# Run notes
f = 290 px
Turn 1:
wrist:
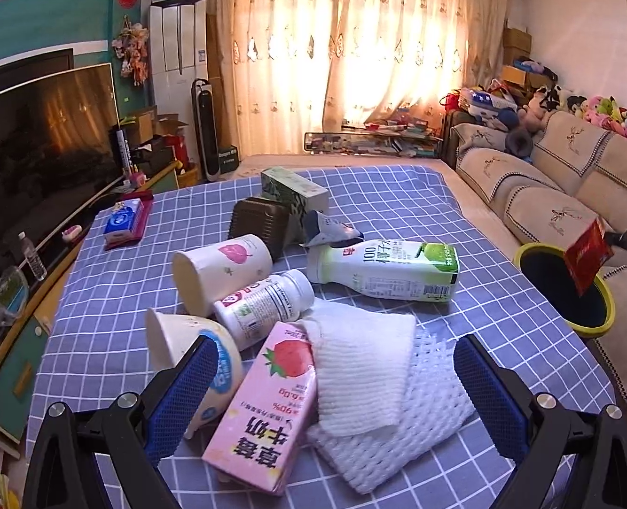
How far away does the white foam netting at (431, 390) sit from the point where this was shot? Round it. The range from the camera to the white foam netting at (431, 390) is 0.18 metres.
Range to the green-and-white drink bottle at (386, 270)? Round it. The green-and-white drink bottle at (386, 270) has a depth from the camera of 0.26 metres.
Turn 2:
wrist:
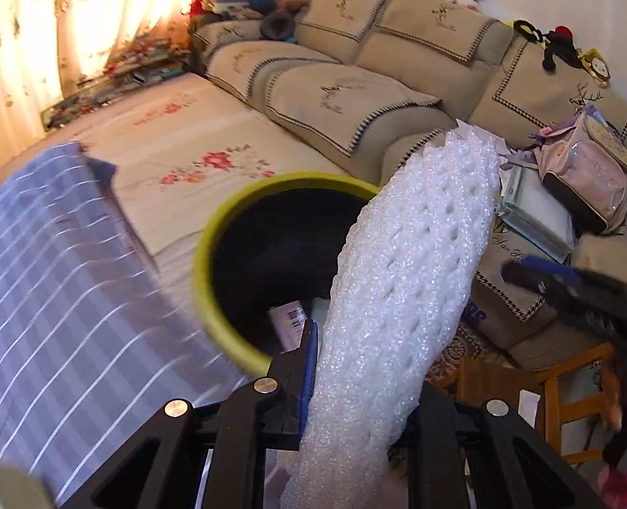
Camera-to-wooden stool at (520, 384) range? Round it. From the viewpoint of this photo, the wooden stool at (520, 384) is 0.60 metres away.
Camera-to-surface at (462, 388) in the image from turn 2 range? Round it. The range from the camera to the surface at (462, 388) in the image from turn 2 is 0.59 metres.
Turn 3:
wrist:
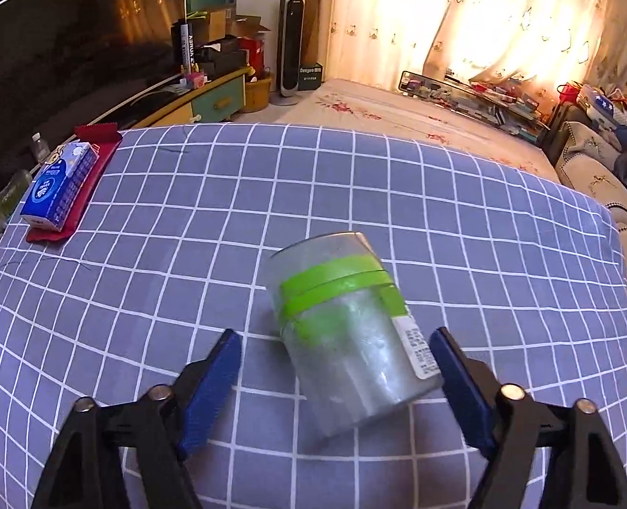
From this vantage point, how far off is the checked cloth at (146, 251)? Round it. Looking through the camera, the checked cloth at (146, 251) is about 0.16 metres away.
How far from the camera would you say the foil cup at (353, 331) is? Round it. From where the picture was taken, the foil cup at (353, 331) is about 0.09 metres away.
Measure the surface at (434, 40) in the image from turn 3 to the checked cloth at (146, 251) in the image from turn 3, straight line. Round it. A straight line from the surface at (434, 40) in the image from turn 3 to the checked cloth at (146, 251) in the image from turn 3 would be 2.59 metres long.
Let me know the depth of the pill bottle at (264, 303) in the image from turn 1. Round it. Relative to the camera, the pill bottle at (264, 303) in the image from turn 1 sits at a depth of 0.23 metres.
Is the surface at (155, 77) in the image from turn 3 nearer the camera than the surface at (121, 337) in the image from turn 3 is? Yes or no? no
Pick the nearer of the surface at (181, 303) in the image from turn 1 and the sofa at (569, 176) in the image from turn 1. Checking the surface at (181, 303) in the image from turn 1 against the sofa at (569, 176) in the image from turn 1, the one with less depth is the surface at (181, 303) in the image from turn 1.
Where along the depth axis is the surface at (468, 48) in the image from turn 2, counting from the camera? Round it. Measured from the camera, the surface at (468, 48) in the image from turn 2 is 0.91 metres away.
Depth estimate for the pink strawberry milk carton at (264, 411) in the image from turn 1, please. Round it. The depth of the pink strawberry milk carton at (264, 411) in the image from turn 1 is 0.16 metres.
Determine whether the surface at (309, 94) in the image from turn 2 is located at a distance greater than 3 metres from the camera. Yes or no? no
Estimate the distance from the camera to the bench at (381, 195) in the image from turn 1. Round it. From where the picture was taken, the bench at (381, 195) in the image from turn 1 is about 0.48 metres away.
